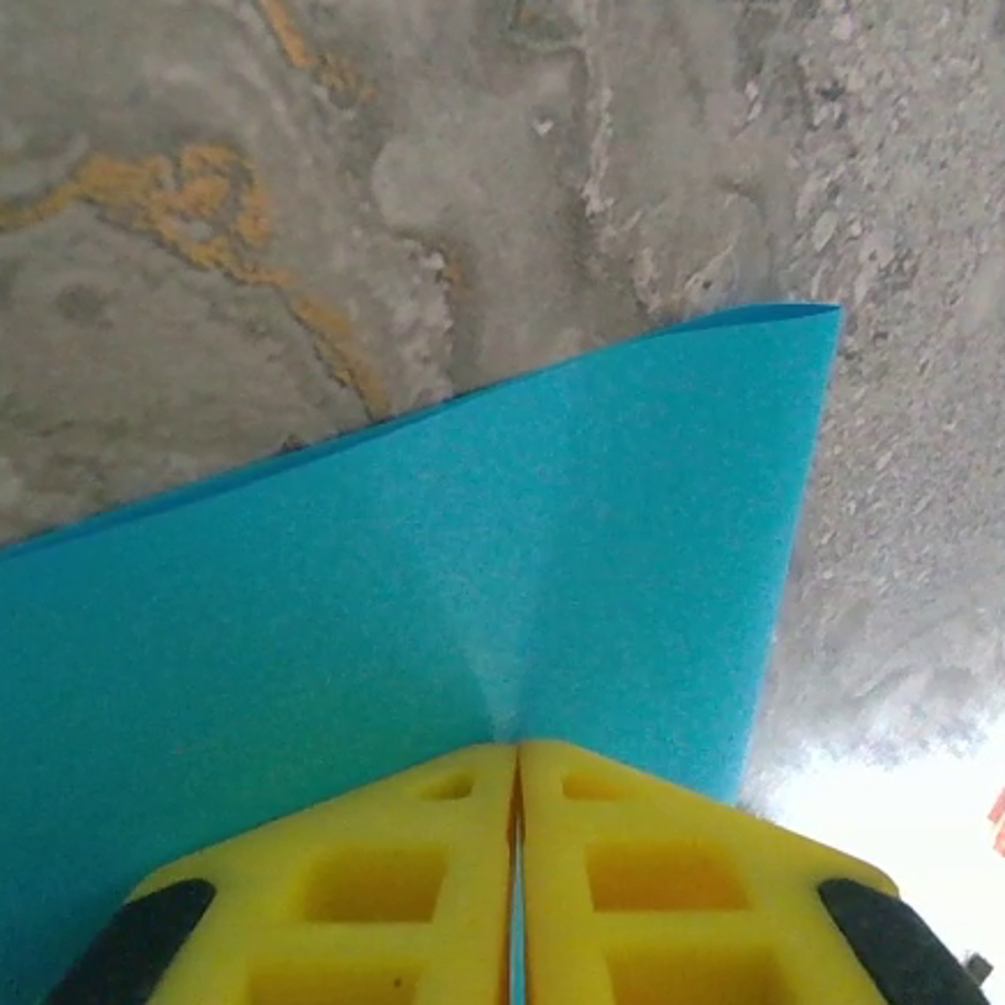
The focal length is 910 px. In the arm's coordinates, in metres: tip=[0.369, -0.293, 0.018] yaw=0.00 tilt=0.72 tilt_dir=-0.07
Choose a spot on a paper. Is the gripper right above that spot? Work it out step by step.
Paper: at (328, 637)
Where the gripper would land: (505, 786)
Offset right in the image ≈ -0.018 m
Offset up in the image ≈ 0.031 m
Image right, in the arm's axes = (cos(yaw), sin(yaw)) = (cos(0.00), sin(0.00)) = (1.000, 0.000)
Image up, in the arm's axes = (-sin(yaw), cos(yaw)) = (0.000, 1.000)
Move = offset right * image right + offset up * image up = -0.018 * (1.000, 0.000) + 0.031 * (0.000, 1.000) = (-0.018, 0.031) m
Target = tip + move = (0.369, -0.293) + (-0.018, 0.031) = (0.351, -0.262) m
Distance to move = sqrt((-0.018)^2 + 0.031^2) = 0.036 m
Lined up (within 0.02 m)? 0.036 >= 0.02, so no
